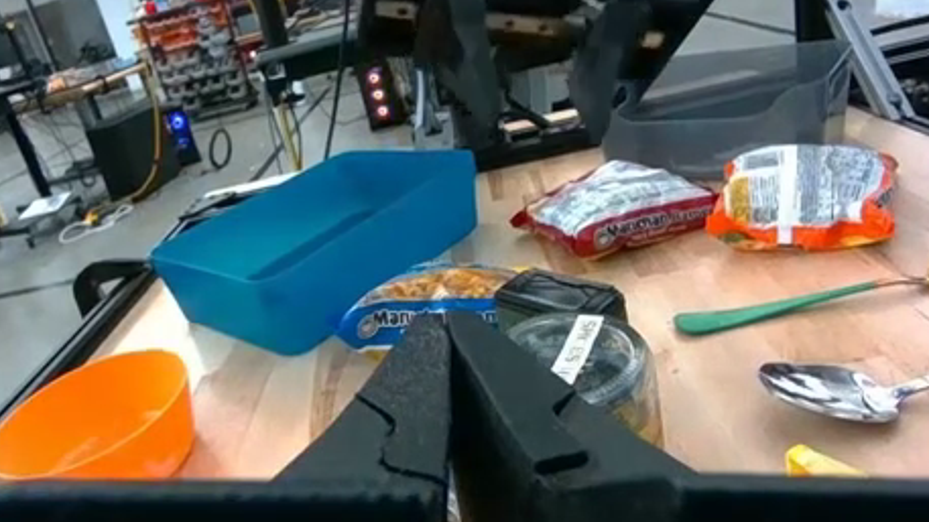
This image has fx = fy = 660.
(1) Is the robot hand farther left than the blue bin at pixel (295, 275)?
Solution: No.
(2) Which item is farther from the fingertips of the robot's gripper, the packet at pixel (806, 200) or the jar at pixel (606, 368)?
Solution: The packet.
(3) To end up at the blue bin at pixel (295, 275), should the orange bowl at pixel (100, 427) be nudged left or right?
Solution: Right.
(4) what vertical direction in the picture gets the gripper away from the orange bowl at pixel (100, 427), down or up?
Solution: Up.
(5) Starting from the blue bin at pixel (295, 275), which way in the image do you go to reach the orange bowl at pixel (100, 427): up or down?
Solution: Down.
(6) The blue bin at pixel (295, 275) is fixed. To meet it, should the jar go farther from the camera or closer to the camera? Reply with one of those two words.
Solution: Farther.
